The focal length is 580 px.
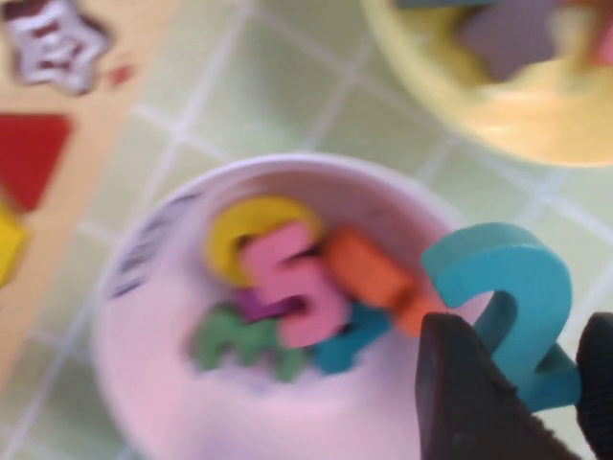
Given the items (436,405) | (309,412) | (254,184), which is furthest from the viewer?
(309,412)

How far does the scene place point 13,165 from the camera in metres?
0.200

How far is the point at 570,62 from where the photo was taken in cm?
19.3

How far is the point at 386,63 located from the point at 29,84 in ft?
0.396

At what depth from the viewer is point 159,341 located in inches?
8.06

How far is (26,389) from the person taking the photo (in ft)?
0.751

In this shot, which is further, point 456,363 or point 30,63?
point 30,63

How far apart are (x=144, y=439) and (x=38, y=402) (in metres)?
0.071

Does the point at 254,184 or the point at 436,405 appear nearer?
the point at 436,405

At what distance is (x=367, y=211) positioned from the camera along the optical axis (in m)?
0.198

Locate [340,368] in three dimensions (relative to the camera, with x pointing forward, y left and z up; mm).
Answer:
(210, -12, -48)

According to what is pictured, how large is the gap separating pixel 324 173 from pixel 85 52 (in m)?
0.091

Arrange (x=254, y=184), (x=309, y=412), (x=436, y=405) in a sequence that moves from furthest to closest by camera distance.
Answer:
(x=309, y=412) > (x=254, y=184) > (x=436, y=405)

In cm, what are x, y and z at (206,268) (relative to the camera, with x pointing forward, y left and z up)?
(20.7, 3.6, -1.2)

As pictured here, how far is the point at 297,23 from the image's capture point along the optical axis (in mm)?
195

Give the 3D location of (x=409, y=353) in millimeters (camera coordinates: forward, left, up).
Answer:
(220, -38, -44)

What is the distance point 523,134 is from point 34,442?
216 millimetres

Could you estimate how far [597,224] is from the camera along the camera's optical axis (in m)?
0.212

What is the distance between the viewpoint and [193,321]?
212 mm

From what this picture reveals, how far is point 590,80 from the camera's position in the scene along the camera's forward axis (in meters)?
0.192

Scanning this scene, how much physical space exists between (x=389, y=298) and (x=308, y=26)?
94mm

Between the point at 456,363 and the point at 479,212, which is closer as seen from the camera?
the point at 456,363

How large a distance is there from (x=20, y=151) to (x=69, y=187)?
0.063 feet
